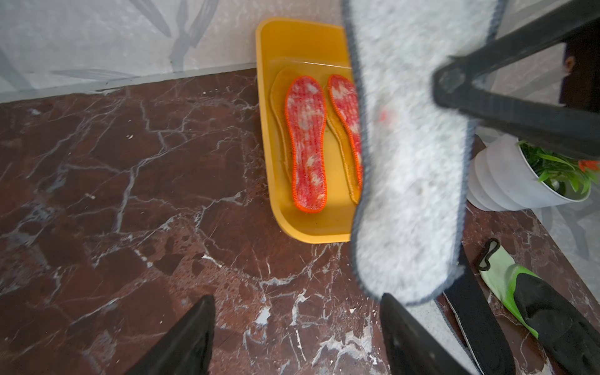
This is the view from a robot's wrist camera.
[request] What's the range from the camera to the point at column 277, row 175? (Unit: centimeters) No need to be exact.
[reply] Approximately 32 cm.
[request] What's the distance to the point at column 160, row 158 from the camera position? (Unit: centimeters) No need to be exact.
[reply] Depth: 30 cm.
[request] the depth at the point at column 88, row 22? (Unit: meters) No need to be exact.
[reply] Depth: 0.28 m.
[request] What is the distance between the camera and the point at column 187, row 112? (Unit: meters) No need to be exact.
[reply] The camera is 0.33 m from the point at column 187, row 112.
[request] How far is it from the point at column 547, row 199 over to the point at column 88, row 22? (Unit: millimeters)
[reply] It's about 675 mm.
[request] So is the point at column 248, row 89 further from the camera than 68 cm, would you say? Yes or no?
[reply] No.
